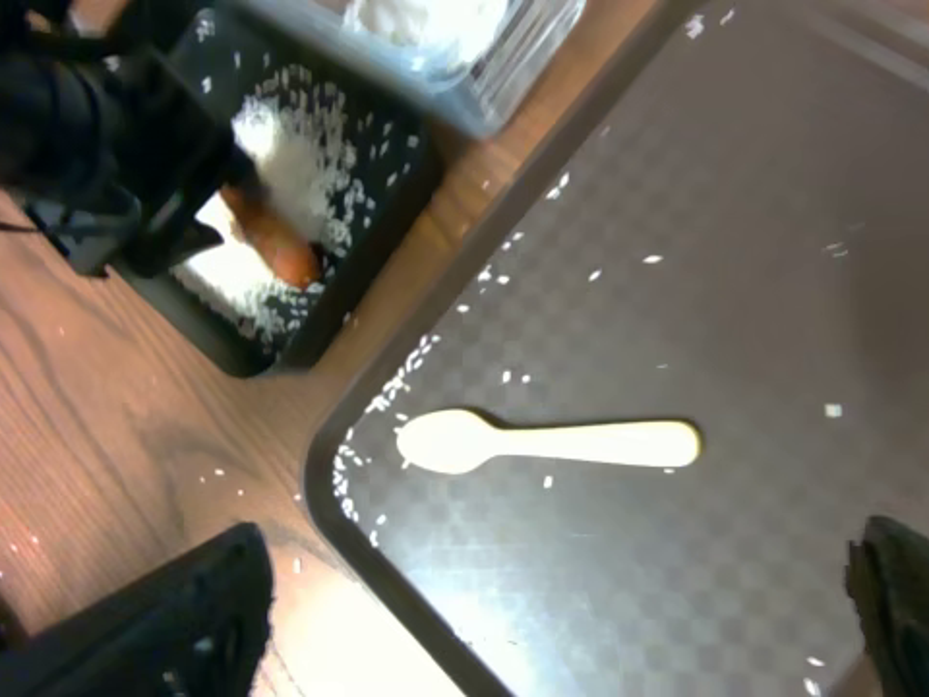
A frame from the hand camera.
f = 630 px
<question>my fingertips and the black tray at pixel 854,210: how far apart? Use millimeters. Use a full sentence.</question>
<answer>The gap between the jaw tips and the black tray at pixel 854,210 is about 292mm.</answer>
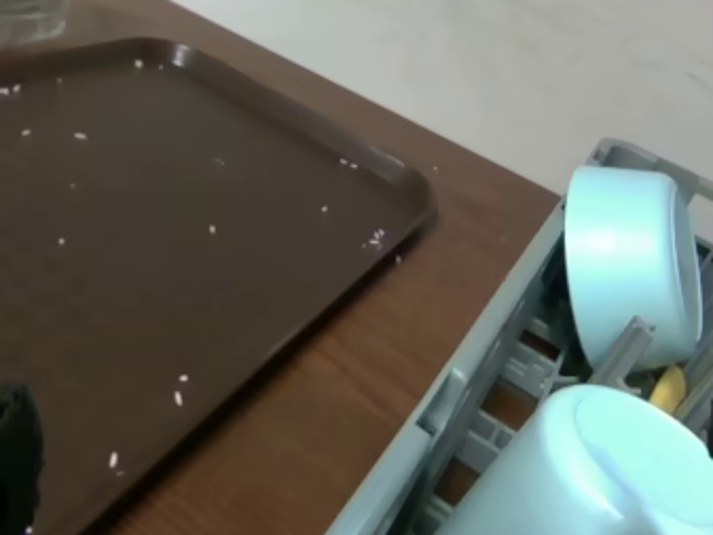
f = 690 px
<question>my fingertips and the light blue cup at pixel 627,223: how far apart? Use millimeters. Use a full sentence.</question>
<answer>The gap between the jaw tips and the light blue cup at pixel 627,223 is about 277mm.</answer>
